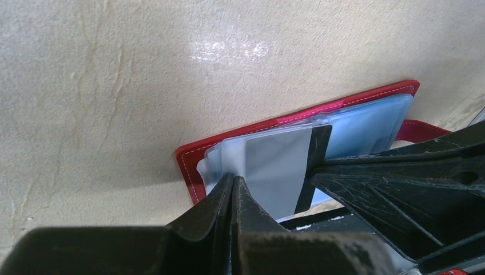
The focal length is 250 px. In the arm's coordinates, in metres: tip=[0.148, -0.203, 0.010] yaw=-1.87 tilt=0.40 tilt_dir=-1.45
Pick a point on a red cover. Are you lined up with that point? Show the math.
Red cover: pixel (416, 132)
Going straight down, the gripper lands at: (229, 171)
Offset right in the picture ≈ 0.147 m
Offset up in the picture ≈ 0.001 m
Picture right, in the arm's axes = (cos(yaw), sin(yaw)) = (cos(-1.87), sin(-1.87)) = (-0.295, -0.956)
Picture up, in the arm's axes = (-sin(yaw), cos(yaw)) = (0.956, -0.295)
Move = offset right × picture right + offset up × picture up = 0.147 × (-0.295, -0.956) + 0.001 × (0.956, -0.295) = (-0.042, -0.141) m
Target = tip + move = (0.148, -0.203) + (-0.042, -0.141) = (0.106, -0.344) m
Distance to move = √((-0.042)² + (-0.141)²) = 0.147 m
Lined up (within 0.02 m)? 0.147 ≥ 0.02, so no
